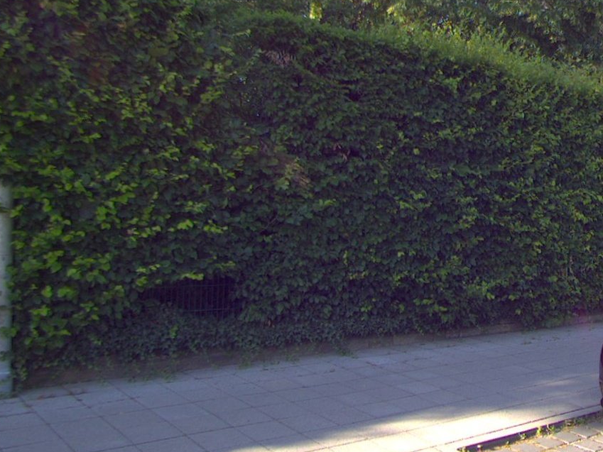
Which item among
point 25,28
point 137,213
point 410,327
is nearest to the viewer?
point 25,28

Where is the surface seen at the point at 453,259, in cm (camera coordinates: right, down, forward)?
(156, 33, 707)

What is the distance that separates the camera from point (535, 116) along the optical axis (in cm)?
741

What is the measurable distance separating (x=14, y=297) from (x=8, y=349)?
0.34m

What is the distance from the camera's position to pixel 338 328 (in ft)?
21.8

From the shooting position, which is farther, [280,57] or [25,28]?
[280,57]

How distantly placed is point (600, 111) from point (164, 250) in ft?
17.7

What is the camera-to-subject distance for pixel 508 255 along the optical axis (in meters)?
7.62

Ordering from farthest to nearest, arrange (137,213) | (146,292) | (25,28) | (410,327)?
1. (410,327)
2. (146,292)
3. (137,213)
4. (25,28)

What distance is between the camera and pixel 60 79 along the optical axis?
16.8 feet

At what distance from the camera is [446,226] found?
23.0 feet

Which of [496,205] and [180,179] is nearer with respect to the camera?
[180,179]

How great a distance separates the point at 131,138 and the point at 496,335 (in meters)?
4.36

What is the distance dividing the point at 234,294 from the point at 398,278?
1.56 meters

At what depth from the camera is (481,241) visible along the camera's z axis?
740cm

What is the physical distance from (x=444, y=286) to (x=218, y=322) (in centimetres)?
237

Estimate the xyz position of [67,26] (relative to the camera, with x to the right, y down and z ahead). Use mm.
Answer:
(-1537, -1290, 5085)

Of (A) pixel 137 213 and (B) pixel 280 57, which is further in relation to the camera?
(B) pixel 280 57

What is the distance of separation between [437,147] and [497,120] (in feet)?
2.82

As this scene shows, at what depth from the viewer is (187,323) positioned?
5947mm

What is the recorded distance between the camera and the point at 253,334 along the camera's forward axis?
617 centimetres

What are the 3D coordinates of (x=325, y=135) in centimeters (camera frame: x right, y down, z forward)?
(23, -76, 621)

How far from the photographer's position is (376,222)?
667 centimetres
